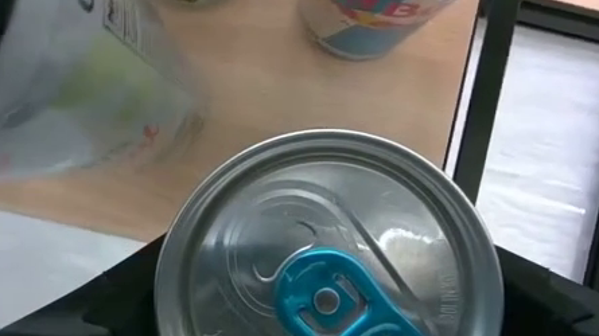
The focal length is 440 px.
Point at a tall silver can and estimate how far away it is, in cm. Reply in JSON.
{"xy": [329, 290], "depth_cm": 6.9}
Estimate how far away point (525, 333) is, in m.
0.07
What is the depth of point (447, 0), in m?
0.12
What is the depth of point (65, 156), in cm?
8.4
